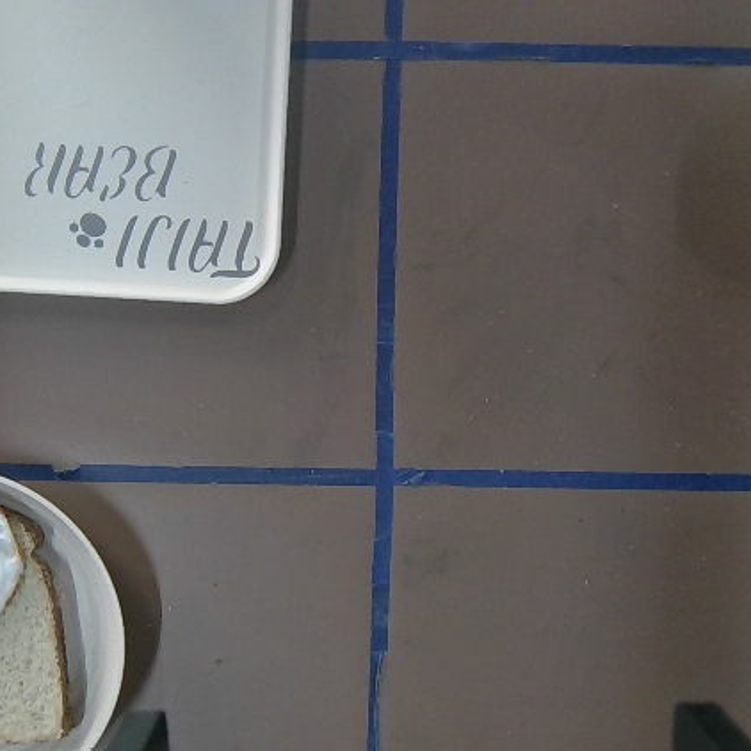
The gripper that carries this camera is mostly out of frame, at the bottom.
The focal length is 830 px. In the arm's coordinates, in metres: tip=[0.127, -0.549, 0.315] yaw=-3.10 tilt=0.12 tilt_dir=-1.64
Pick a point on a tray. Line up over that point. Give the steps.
Tray: pixel (36, 146)
Where the gripper would land: (370, 530)
Gap right in the image: about -0.181 m
Gap up in the image: about 0.220 m
Image right, in the arm's axes = (cos(yaw), sin(yaw)) = (cos(-3.10), sin(-3.10)) = (-0.999, -0.042)
Image up, in the arm's axes = (-sin(yaw), cos(yaw)) = (0.042, -0.999)
Move = gap right * image right + gap up * image up = -0.181 * (-0.999, -0.042) + 0.220 * (0.042, -0.999) = (0.190, -0.212) m
New position = tip + move = (0.127, -0.549) + (0.190, -0.212) = (0.317, -0.761) m
Distance to move = sqrt(0.190^2 + (-0.212)^2) = 0.285 m
Lined up to begin with (within 0.02 m)? 0.285 >= 0.02, so no
